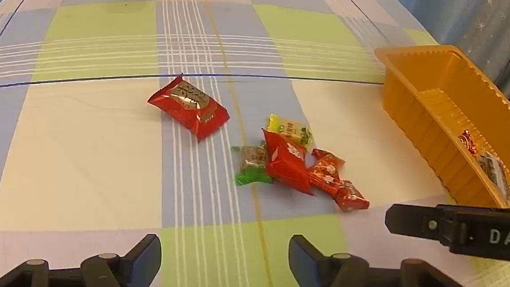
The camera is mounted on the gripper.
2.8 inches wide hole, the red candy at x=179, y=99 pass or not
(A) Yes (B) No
A
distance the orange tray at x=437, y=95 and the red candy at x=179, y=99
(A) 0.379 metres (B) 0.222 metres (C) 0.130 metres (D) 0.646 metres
A
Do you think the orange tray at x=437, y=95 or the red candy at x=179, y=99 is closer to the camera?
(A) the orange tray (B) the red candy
B
